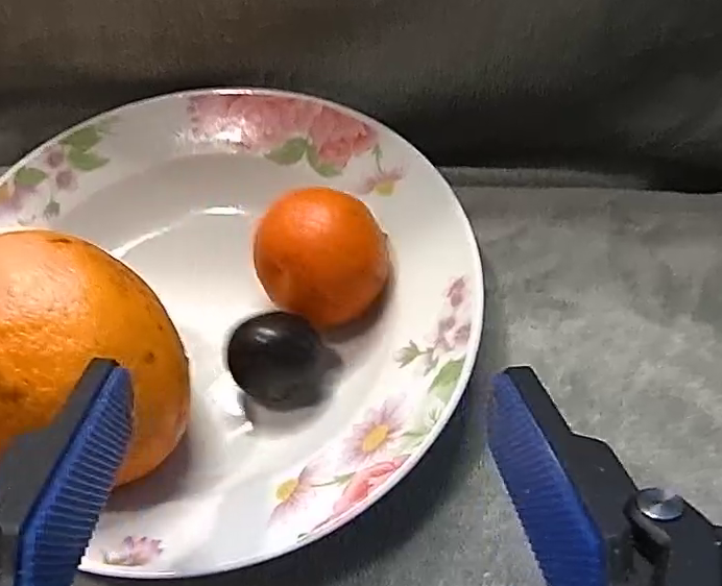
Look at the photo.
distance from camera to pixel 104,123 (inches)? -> 8.9 in, roughly.
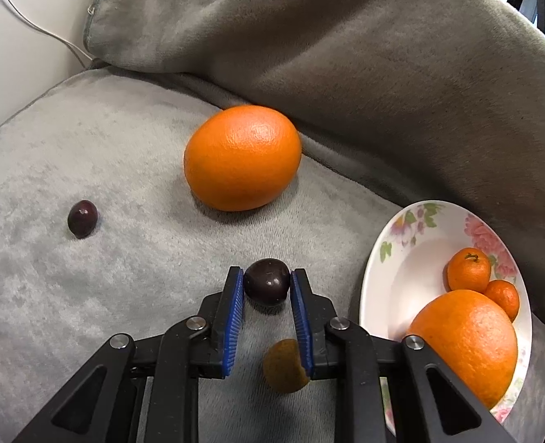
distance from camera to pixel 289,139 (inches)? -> 5.4 in, roughly.
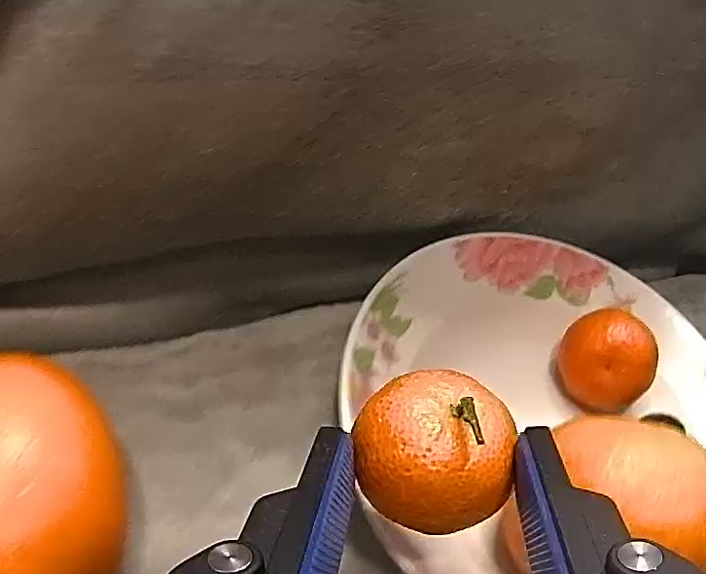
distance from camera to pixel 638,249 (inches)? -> 11.6 in, roughly.
